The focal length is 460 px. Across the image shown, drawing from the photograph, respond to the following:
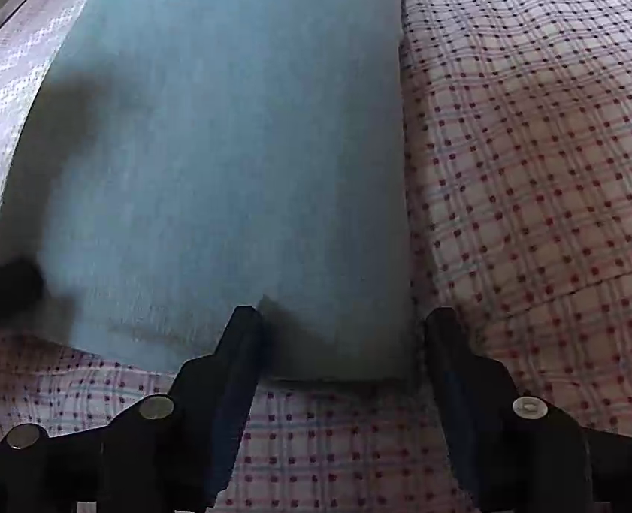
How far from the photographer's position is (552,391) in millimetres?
99

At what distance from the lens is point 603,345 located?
0.097m

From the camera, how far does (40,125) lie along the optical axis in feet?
0.579

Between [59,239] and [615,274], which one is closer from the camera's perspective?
[615,274]

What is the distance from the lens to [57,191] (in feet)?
0.535

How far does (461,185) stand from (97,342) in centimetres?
13.1

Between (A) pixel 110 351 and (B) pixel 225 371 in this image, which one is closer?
(B) pixel 225 371

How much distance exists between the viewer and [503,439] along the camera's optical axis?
73 millimetres

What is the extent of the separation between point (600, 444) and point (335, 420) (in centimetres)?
7.2

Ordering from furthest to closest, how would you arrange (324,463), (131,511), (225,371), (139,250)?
(139,250)
(324,463)
(225,371)
(131,511)

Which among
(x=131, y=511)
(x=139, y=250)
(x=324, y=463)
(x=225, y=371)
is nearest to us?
(x=131, y=511)

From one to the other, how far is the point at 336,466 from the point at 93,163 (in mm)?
138

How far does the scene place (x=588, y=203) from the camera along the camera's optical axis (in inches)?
4.58

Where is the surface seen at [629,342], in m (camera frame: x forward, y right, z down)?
(0.094, 0.076, 0.024)

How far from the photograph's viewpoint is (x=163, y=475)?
6.8 cm

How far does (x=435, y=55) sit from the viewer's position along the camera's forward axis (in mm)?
175

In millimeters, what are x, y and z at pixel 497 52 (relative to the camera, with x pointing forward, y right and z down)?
(164, 73, -82)

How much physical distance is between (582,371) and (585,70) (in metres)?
0.115

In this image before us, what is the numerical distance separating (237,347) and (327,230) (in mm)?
50

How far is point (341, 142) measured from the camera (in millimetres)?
149

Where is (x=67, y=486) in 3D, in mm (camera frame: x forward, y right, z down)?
(69, -46, 44)

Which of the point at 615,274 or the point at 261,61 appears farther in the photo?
the point at 261,61

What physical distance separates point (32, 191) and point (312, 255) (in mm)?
123
